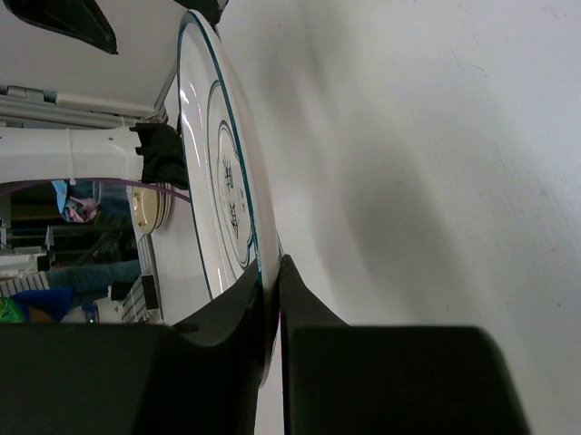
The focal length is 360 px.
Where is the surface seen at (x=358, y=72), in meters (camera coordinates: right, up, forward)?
(0.073, 0.164, 0.383)

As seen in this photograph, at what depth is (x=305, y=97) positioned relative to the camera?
1.483ft

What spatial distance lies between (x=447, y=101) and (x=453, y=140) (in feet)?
0.116

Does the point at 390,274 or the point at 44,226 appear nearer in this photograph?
the point at 390,274

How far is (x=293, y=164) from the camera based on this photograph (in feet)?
1.551

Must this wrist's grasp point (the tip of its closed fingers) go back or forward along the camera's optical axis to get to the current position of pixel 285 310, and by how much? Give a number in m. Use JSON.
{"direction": "back", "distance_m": 0.062}

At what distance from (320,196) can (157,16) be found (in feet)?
1.717

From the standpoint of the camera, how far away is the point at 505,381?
1.26 inches

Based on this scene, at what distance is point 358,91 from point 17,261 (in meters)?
3.067

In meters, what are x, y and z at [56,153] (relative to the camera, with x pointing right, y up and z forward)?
(-0.296, 0.088, 0.445)

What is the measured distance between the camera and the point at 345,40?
396 millimetres

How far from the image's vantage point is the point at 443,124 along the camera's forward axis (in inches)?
12.20

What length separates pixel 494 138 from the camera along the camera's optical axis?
278 mm

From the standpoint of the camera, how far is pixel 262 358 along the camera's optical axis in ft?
0.366

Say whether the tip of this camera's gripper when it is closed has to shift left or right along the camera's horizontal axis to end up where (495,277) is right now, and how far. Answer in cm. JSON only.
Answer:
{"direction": "right", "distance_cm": 16.8}

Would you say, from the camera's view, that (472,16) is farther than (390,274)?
No

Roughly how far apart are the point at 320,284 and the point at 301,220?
0.085 metres

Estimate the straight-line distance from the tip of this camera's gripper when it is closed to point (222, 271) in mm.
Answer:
87

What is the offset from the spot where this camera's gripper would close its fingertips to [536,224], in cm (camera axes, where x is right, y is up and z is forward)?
(18.6, 1.6, 10.7)

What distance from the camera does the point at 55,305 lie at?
3.388ft

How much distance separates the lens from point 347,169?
399 millimetres

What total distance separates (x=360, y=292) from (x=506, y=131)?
0.207 m

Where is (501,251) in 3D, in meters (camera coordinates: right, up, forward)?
(0.165, -0.022, 0.275)

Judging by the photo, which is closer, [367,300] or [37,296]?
[367,300]

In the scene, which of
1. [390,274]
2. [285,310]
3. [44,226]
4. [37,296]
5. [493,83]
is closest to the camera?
[285,310]

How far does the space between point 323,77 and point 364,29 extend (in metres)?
0.070

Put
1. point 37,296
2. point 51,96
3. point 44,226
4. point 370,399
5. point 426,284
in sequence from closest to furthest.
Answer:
point 370,399
point 426,284
point 51,96
point 37,296
point 44,226
